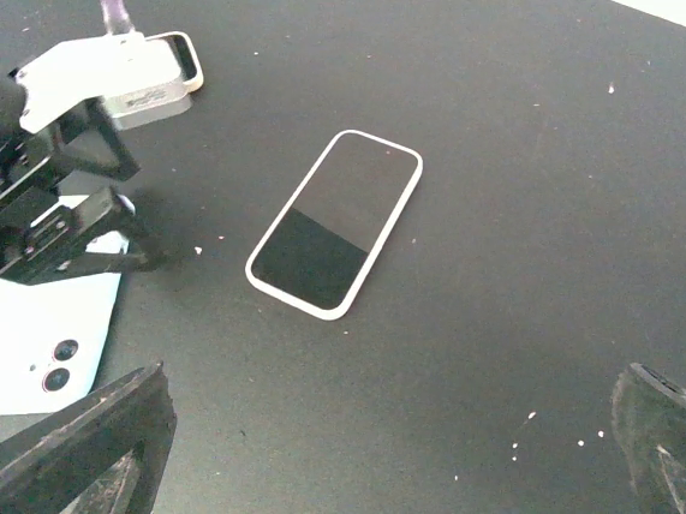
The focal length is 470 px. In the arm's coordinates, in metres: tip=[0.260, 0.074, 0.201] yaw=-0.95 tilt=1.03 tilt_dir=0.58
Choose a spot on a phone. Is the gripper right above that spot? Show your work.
Phone: at (314, 258)
Spot straight below the gripper: (371, 479)
Offset right in the image ≈ -0.041 m
Offset up in the image ≈ 0.132 m
Image right, in the arm's axes = (cos(yaw), sin(yaw)) = (cos(-0.95), sin(-0.95)) = (0.582, -0.813)
Image up, in the arm's axes = (-sin(yaw), cos(yaw)) = (0.813, 0.582)
Move = offset right * image right + offset up * image up = -0.041 * (0.582, -0.813) + 0.132 * (0.813, 0.582) = (0.083, 0.110) m
New position = tip + move = (0.260, 0.074) + (0.083, 0.110) = (0.343, 0.184) m
Distance to move = sqrt(0.083^2 + 0.110^2) = 0.138 m
Lined up (within 0.02 m)? 0.138 >= 0.02, so no
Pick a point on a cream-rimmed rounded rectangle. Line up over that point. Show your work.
Cream-rimmed rounded rectangle: at (327, 315)
Spot straight below the gripper: (371, 479)
Offset right in the image ≈ -0.029 m
Offset up in the image ≈ 0.092 m
Image right, in the arm's axes = (cos(yaw), sin(yaw)) = (cos(-0.95), sin(-0.95)) = (0.582, -0.813)
Image up, in the arm's axes = (-sin(yaw), cos(yaw)) = (0.813, 0.582)
Move = offset right * image right + offset up * image up = -0.029 * (0.582, -0.813) + 0.092 * (0.813, 0.582) = (0.058, 0.077) m
New position = tip + move = (0.260, 0.074) + (0.058, 0.077) = (0.318, 0.151) m
Distance to move = sqrt(0.058^2 + 0.077^2) = 0.096 m
Lined up already (within 0.02 m)? 0.096 >= 0.02, so no
